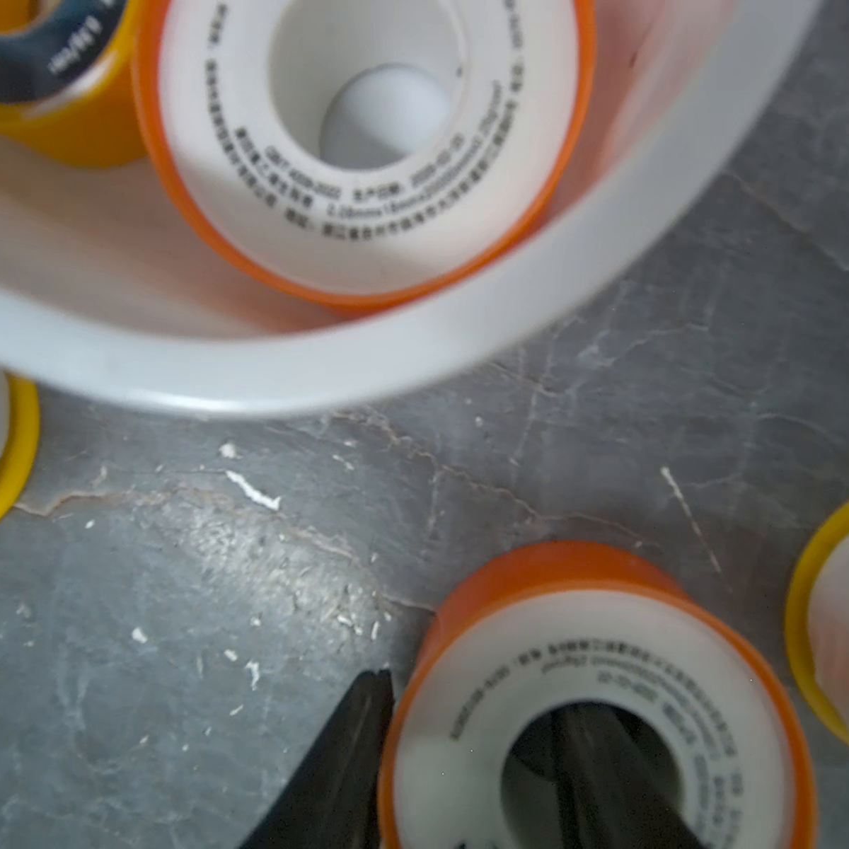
**Does the end effector need a leftward or rightward shift to align with the all-yellow spool @ [81, 128]?**
Left.

**Self-check: in my camera frame, up or down to aim at the all-yellow spool @ [81, 128]?**
Up.

**Advance the TCP 2.6 centimeters along its approach direction: would it remain short of the all-yellow spool @ [81, 128]? (yes/no)**
Yes.

